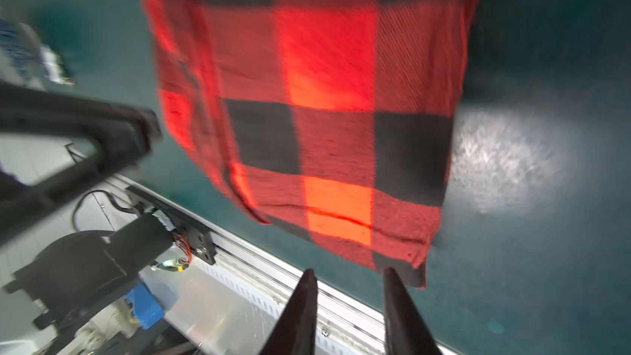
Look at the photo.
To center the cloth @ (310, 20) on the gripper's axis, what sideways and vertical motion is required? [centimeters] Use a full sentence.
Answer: To center the cloth @ (310, 20) on the tool axis, the gripper moves 1.2 centimeters left and 8.1 centimeters up.
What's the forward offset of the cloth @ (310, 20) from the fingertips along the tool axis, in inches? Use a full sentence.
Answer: In the pointing direction, the distance still to close between the jaws and the cloth @ (310, 20) is 2.4 inches.
